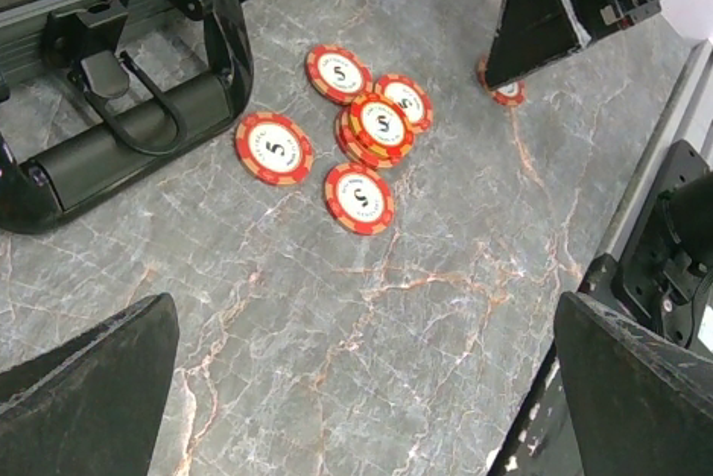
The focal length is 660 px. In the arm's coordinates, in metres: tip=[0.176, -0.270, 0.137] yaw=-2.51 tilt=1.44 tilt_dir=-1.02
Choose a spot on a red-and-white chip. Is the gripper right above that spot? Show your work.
Red-and-white chip: pixel (271, 142)
Spot straight below the gripper: (194, 433)
Gap right in the image ≈ 0.017 m
Gap up in the image ≈ 0.138 m
Image right, in the arm's axes = (cos(yaw), sin(yaw)) = (cos(-2.51), sin(-2.51)) = (-0.807, -0.590)
Image up, in the arm's axes = (-sin(yaw), cos(yaw)) = (0.590, -0.807)
Move = gap right × image right + gap up × image up = 0.017 × (-0.807, -0.590) + 0.138 × (0.590, -0.807) = (0.068, -0.121) m
Target = tip + move = (0.176, -0.270) + (0.068, -0.121) = (0.244, -0.391) m
Distance to move = √(0.068² + (-0.121)²) = 0.139 m
Lined up (within 0.02 m)? 0.139 ≥ 0.02, so no
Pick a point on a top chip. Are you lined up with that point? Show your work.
Top chip: pixel (338, 73)
Spot straight below the gripper: (194, 433)
Gap right in the image ≈ 0.050 m
Gap up in the image ≈ 0.196 m
Image right, in the arm's axes = (cos(yaw), sin(yaw)) = (cos(-2.51), sin(-2.51)) = (-0.807, -0.590)
Image up, in the arm's axes = (-sin(yaw), cos(yaw)) = (0.590, -0.807)
Move = gap right × image right + gap up × image up = 0.050 × (-0.807, -0.590) + 0.196 × (0.590, -0.807) = (0.075, -0.188) m
Target = tip + move = (0.176, -0.270) + (0.075, -0.188) = (0.251, -0.458) m
Distance to move = √(0.075² + (-0.188)²) = 0.202 m
Lined up (within 0.02 m)? 0.202 ≥ 0.02, so no
